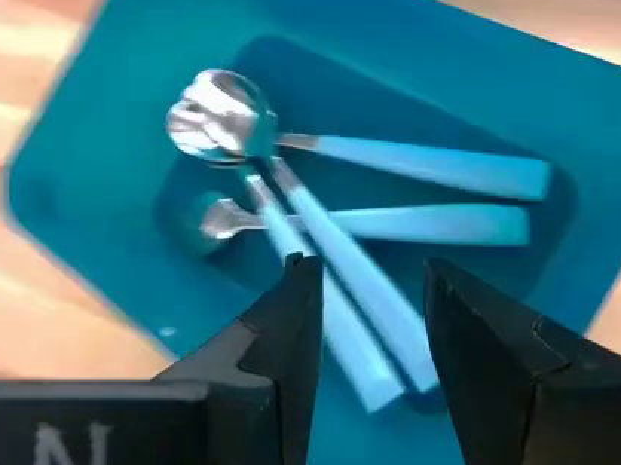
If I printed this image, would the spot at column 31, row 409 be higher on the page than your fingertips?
No.
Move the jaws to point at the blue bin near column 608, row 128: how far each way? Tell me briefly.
You'd go 6.7 centimetres to the right and 2.6 centimetres up.
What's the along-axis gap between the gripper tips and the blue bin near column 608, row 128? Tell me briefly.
4.1 centimetres from the fingertips.
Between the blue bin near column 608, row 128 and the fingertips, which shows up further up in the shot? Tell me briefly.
The blue bin near column 608, row 128 is further up in the shot.
